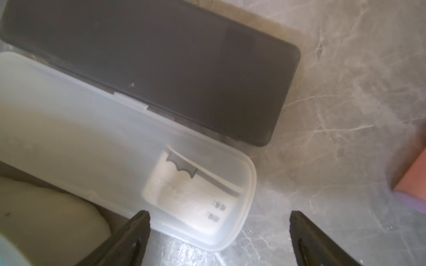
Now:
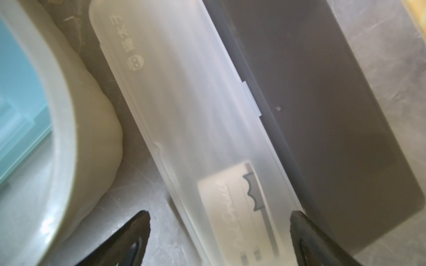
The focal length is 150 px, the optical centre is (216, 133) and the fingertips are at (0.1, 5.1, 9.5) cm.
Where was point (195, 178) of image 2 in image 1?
[139, 191]
